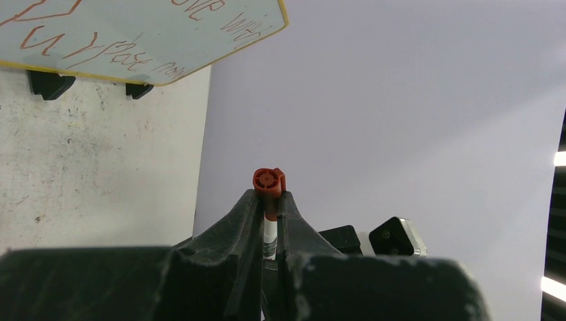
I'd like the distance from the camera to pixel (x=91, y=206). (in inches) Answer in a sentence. The camera sees pixel (x=91, y=206) at a depth of 13.6 in.
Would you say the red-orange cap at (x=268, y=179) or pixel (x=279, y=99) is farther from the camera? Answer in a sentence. Of the red-orange cap at (x=268, y=179) and pixel (x=279, y=99), the one sitting further away is pixel (x=279, y=99).
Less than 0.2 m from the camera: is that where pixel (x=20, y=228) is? No
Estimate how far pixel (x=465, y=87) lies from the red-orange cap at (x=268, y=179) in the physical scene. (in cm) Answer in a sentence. The red-orange cap at (x=268, y=179) and pixel (x=465, y=87) sit about 80.4 cm from each other.
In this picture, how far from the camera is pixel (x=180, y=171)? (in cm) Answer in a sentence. From the viewpoint of this photo, pixel (x=180, y=171) is 58.8 cm away.
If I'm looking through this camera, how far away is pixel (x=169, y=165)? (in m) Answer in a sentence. In this image, the depth of pixel (x=169, y=165) is roughly 0.544 m.
